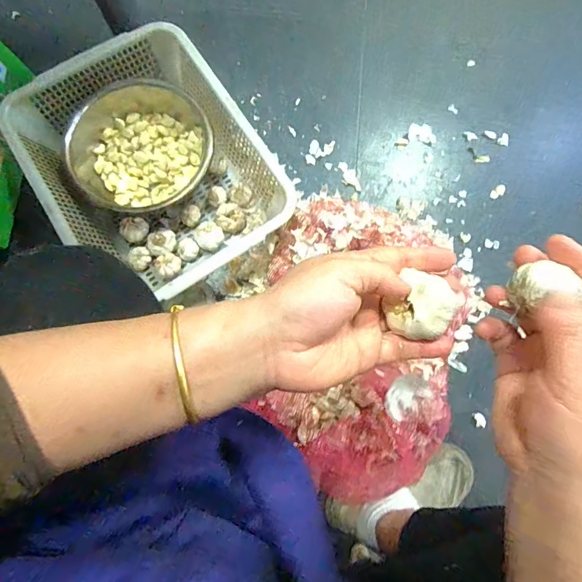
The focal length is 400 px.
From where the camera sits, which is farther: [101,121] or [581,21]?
[581,21]

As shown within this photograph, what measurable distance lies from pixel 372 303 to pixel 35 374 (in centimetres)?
21.2

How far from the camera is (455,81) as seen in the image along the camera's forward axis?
86.0 centimetres

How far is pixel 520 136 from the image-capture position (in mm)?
851

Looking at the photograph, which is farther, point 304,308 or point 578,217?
point 578,217

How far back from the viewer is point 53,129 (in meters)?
0.737

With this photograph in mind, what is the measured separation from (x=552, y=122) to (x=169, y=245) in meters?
0.870

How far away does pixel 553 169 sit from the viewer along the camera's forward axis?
851 mm

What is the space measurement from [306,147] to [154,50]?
35.5 centimetres

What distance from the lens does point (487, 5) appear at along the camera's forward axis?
0.880 metres

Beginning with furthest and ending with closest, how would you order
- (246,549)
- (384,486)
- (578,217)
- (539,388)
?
(578,217) > (384,486) > (246,549) > (539,388)

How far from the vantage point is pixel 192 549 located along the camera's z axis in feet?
1.184

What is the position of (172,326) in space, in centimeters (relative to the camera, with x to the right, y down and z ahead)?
(-7.1, 2.1, 24.1)

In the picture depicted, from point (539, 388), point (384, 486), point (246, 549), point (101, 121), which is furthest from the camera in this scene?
point (101, 121)

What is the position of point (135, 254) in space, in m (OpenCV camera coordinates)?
(-0.293, -0.070, 0.744)

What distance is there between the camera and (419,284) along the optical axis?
26.6 centimetres

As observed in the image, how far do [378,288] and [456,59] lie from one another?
863mm

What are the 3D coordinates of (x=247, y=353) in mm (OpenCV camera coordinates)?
(-26, 36, 238)

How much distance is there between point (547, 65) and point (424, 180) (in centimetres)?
42.6

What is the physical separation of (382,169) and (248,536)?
68.9 centimetres

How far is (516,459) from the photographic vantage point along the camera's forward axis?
0.251 m

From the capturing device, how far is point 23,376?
22.2 cm

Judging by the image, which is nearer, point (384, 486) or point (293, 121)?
point (384, 486)
